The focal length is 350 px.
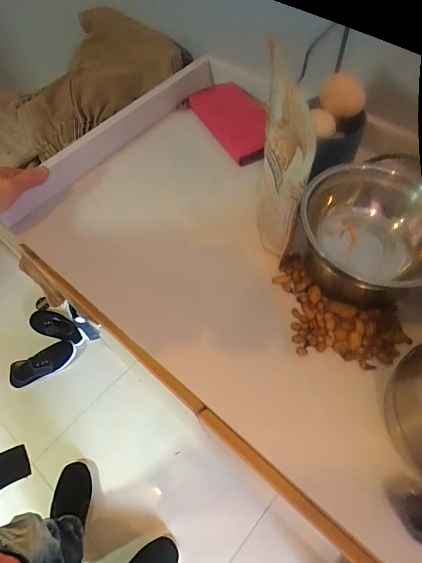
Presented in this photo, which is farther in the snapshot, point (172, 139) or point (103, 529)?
point (103, 529)

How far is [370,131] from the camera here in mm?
430

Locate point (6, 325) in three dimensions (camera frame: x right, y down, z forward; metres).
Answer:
(-0.848, 0.184, 1.468)

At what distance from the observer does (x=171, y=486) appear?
3.413ft

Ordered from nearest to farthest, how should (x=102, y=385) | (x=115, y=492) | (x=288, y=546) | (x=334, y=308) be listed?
(x=334, y=308)
(x=288, y=546)
(x=115, y=492)
(x=102, y=385)

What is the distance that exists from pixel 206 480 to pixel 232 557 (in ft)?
0.637

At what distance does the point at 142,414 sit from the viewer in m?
1.130

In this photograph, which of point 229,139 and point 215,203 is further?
point 229,139

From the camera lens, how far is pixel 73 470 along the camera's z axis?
1055 mm

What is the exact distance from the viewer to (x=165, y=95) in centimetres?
55.5

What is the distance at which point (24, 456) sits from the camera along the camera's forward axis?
0.357 metres

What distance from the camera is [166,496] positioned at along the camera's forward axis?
1027 millimetres

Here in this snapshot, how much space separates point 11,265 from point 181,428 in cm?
92.5

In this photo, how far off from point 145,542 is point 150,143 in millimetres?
1021

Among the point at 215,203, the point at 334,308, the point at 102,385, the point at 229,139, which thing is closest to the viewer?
the point at 334,308

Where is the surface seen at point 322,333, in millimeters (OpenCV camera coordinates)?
(112, 52, 352)

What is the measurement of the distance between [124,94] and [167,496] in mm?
1064

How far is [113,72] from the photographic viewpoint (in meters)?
0.683

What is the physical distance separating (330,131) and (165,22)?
0.368 meters

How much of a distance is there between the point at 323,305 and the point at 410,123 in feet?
1.217

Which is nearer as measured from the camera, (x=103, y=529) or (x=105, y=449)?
(x=103, y=529)

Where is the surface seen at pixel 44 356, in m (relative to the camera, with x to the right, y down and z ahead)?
(-0.573, 0.259, 1.215)

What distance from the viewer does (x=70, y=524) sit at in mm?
907
